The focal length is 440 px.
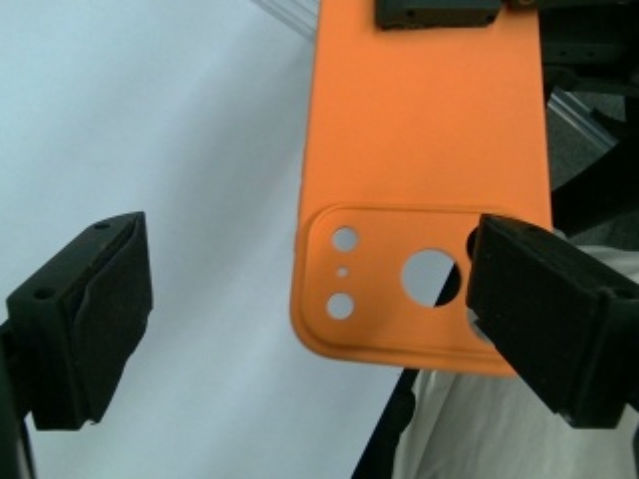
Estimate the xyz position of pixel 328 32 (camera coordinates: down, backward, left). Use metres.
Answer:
(-0.073, -0.153, -0.003)

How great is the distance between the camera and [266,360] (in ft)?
0.823

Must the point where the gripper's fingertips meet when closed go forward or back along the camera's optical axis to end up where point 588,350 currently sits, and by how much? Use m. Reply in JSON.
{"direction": "back", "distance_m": 0.041}

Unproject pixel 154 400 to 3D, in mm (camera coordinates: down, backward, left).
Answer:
(87, -228, 90)

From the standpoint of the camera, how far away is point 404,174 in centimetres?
13.6

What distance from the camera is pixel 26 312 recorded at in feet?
0.207

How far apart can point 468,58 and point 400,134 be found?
0.115 feet

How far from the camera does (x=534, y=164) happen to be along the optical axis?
13.4cm

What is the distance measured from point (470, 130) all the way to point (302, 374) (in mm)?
173

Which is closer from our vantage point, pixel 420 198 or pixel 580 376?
pixel 580 376

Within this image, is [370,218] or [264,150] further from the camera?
[264,150]

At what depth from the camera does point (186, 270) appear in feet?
0.803

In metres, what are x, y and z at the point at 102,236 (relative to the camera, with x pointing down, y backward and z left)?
(-0.001, -0.085, 0.044)

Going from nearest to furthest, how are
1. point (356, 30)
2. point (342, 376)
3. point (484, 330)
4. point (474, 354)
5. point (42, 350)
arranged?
point (42, 350) → point (484, 330) → point (474, 354) → point (356, 30) → point (342, 376)

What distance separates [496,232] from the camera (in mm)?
93

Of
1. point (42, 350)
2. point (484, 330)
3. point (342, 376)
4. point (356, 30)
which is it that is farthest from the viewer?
point (342, 376)

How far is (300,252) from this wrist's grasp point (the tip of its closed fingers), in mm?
21

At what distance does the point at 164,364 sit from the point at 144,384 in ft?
0.047

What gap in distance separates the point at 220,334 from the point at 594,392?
7.95 inches

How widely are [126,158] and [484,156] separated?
19.6 cm

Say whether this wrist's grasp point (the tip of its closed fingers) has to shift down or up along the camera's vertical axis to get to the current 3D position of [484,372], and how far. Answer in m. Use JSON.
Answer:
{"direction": "down", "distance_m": 0.034}

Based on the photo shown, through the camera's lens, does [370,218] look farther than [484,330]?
Yes

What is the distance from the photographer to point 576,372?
0.073 m

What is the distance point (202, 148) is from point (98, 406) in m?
0.207

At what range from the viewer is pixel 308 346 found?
125 mm

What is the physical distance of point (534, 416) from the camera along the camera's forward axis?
272 mm

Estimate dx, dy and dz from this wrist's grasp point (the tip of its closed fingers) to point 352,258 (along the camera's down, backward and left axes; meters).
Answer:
(0.004, -0.018, -0.009)
